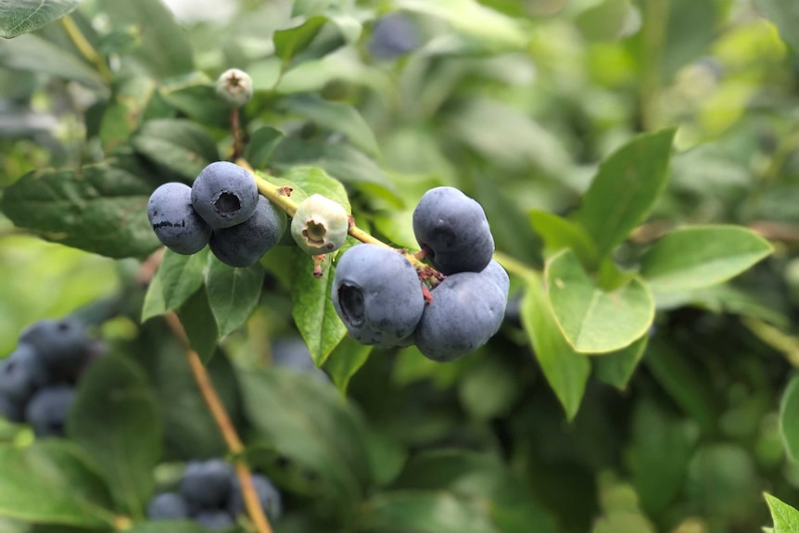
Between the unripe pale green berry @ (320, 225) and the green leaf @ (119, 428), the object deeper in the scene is the green leaf.
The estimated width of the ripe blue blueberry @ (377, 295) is 0.7 inches.
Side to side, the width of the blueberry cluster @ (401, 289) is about 1.1 inches.
